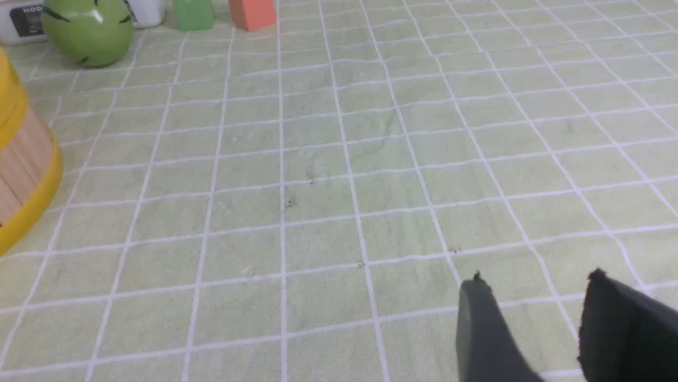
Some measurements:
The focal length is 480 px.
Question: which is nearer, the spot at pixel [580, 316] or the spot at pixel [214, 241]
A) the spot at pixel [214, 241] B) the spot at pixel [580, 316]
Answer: B

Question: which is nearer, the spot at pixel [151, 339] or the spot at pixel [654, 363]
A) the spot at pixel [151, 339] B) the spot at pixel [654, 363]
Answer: B

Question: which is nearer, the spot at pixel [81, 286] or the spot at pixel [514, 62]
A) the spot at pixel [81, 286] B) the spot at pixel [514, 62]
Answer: A

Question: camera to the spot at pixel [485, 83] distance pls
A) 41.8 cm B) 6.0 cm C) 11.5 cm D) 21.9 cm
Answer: A

